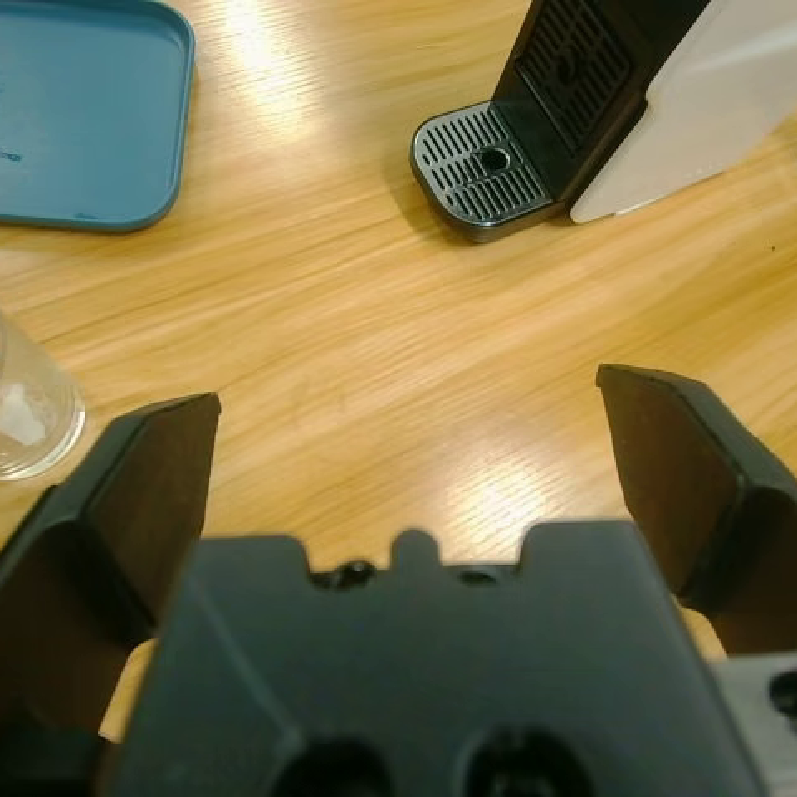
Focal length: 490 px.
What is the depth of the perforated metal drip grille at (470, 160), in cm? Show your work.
Real span ≈ 8.1 cm
Endpoints: (443, 114), (505, 218)
Span in the image = sqrt((505 - 443)^2 + (218 - 114)^2) = 121 px
Distance = focal length * real span / span in the image = 490 * 8.1 / 121 = 32.8 cm
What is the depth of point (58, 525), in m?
0.070
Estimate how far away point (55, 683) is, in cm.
7.0
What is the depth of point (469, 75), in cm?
36.6
